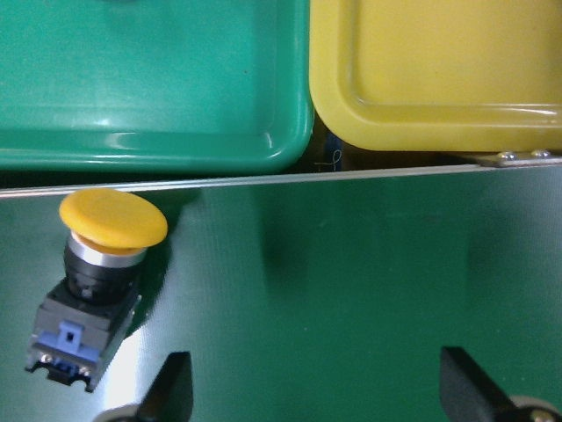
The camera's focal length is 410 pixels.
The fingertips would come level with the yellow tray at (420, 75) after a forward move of 8.5 centimetres.
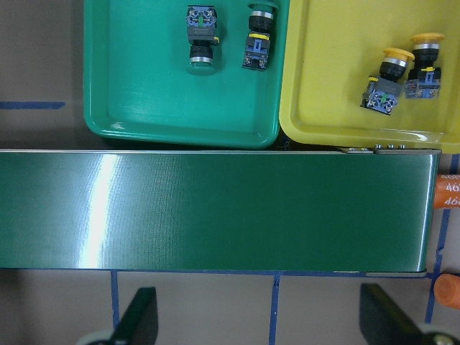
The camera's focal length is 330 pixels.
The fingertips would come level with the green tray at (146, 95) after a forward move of 30.3 centimetres.
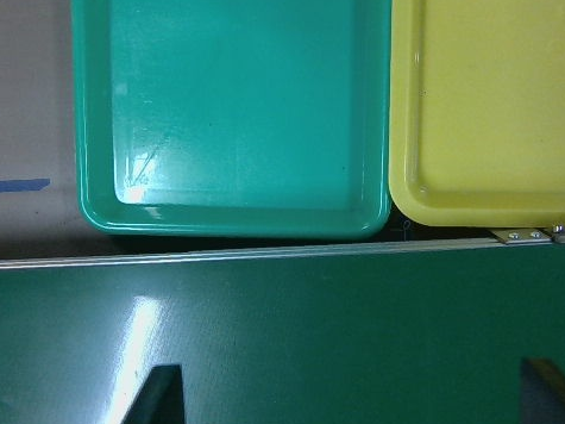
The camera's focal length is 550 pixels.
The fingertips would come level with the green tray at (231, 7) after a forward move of 30.6 centimetres.
